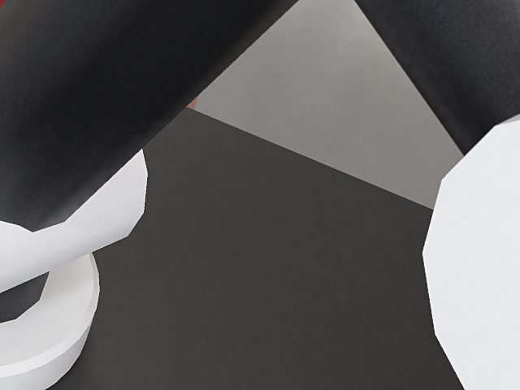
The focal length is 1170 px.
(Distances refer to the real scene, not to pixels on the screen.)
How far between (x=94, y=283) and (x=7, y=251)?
10.8 cm

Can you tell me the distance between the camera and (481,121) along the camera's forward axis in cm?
30.2

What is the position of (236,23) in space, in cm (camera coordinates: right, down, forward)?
(-0.8, -5.6, 38.6)

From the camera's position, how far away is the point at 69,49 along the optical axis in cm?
41.5

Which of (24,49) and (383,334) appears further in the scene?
(383,334)

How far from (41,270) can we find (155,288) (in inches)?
5.17

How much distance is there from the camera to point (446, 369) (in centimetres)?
70.9

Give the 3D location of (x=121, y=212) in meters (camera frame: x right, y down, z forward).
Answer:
(-0.068, 0.009, 0.571)

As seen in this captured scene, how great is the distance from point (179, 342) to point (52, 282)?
8.5cm

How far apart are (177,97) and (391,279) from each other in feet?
1.142

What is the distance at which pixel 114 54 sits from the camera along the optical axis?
0.406 meters

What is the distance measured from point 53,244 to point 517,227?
1.005 ft

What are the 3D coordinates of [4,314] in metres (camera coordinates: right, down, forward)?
(-0.128, 0.060, 0.587)

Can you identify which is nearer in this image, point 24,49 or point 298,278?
point 24,49

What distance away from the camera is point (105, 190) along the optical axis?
0.554 meters

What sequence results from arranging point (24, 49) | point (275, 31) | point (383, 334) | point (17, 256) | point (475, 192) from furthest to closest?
point (275, 31)
point (383, 334)
point (17, 256)
point (24, 49)
point (475, 192)

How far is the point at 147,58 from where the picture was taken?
40.2 centimetres

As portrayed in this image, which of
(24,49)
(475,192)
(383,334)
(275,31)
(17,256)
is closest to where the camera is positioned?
(475,192)

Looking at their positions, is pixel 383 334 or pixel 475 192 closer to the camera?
pixel 475 192

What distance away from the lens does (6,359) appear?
22.72 inches

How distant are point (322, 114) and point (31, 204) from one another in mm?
1506

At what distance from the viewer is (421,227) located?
79.4 centimetres

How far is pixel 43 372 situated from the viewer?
0.592m
